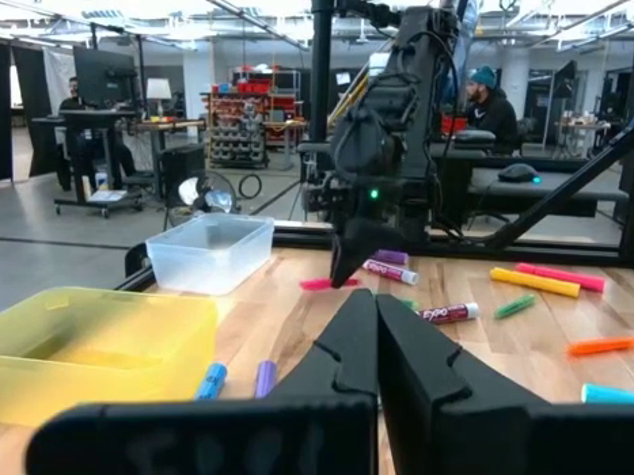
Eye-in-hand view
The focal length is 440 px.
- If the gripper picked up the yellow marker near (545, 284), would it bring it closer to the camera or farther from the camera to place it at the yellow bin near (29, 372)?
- closer
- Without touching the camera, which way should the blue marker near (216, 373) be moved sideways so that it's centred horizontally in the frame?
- right
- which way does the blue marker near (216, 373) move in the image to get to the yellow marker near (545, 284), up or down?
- up
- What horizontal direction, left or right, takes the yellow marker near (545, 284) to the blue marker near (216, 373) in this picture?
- left
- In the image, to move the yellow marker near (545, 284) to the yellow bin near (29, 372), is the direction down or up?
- down
